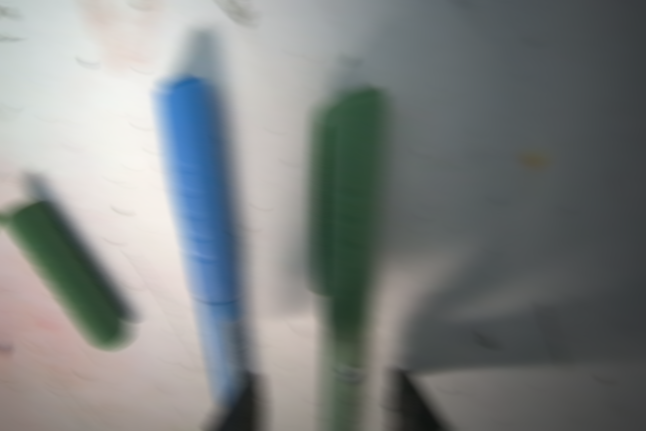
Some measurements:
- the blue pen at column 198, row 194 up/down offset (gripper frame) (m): up by 0.05
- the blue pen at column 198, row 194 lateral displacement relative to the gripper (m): left by 0.03
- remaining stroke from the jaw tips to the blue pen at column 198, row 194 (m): 0.02
